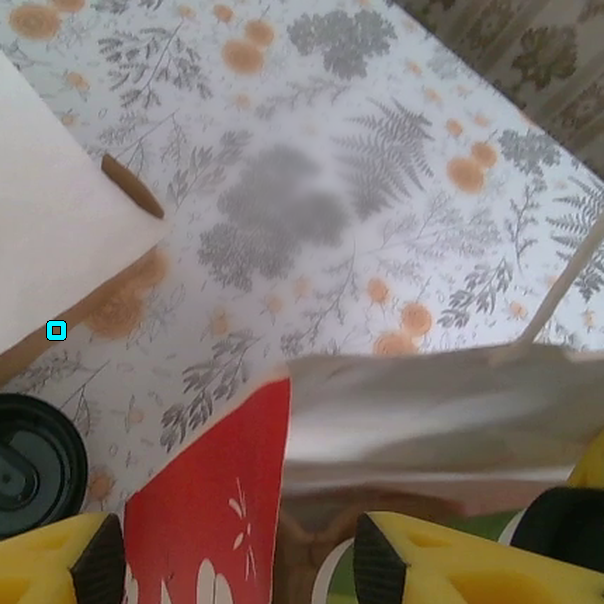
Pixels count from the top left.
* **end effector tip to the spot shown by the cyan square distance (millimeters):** 271
